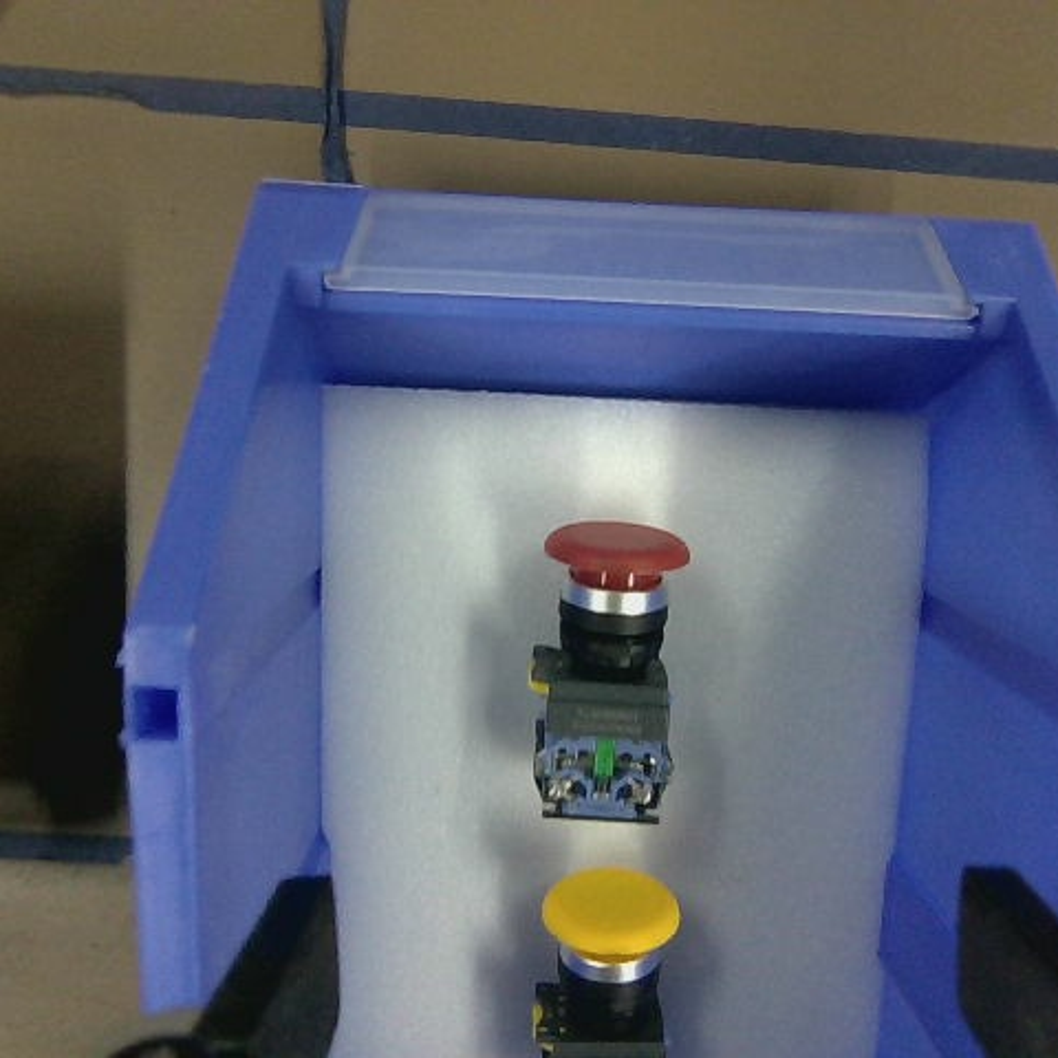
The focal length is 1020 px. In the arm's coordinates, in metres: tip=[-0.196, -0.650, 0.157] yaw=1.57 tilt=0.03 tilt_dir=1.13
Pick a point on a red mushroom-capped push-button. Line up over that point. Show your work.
Red mushroom-capped push-button: pixel (613, 556)
Spot straight below the gripper: (605, 713)
Error right in the image ≈ 0.003 m
Error up in the image ≈ 0.041 m
Image right, in the arm's axes = (cos(yaw), sin(yaw)) = (cos(1.57), sin(1.57)) = (0.001, 1.000)
Image up, in the arm's axes = (-sin(yaw), cos(yaw)) = (-1.000, 0.001)
Move = error right × image right + error up × image up = 0.003 × (0.001, 1.000) + 0.041 × (-1.000, 0.001) = (-0.041, 0.003) m
Goal = tip + move = (-0.196, -0.650) + (-0.041, 0.003) = (-0.237, -0.647) m
Length of the move = √((-0.041)² + 0.003²) = 0.041 m
Lined up before the move (within 0.02 m)? 0.041 ≥ 0.02, so no
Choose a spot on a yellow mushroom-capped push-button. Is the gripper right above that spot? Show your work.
Yellow mushroom-capped push-button: pixel (609, 913)
Spot straight below the gripper: (605, 713)
Error right in the image ≈ 0.001 m
Error up in the image ≈ -0.063 m
Image right, in the arm's axes = (cos(yaw), sin(yaw)) = (cos(1.57), sin(1.57)) = (0.001, 1.000)
Image up, in the arm's axes = (-sin(yaw), cos(yaw)) = (-1.000, 0.001)
Move = error right × image right + error up × image up = 0.001 × (0.001, 1.000) + (-0.063) × (-1.000, 0.001) = (0.063, 0.001) m
Goal = tip + move = (-0.196, -0.650) + (0.063, 0.001) = (-0.133, -0.649) m
Length of the move = √(0.063² + 0.001²) = 0.063 m
Lined up (within 0.02 m)? 0.063 ≥ 0.02, so no
